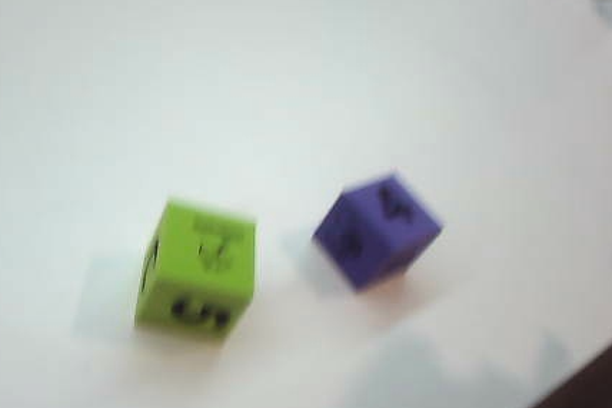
The purple block at [375, 231] is approximately 65mm in width.
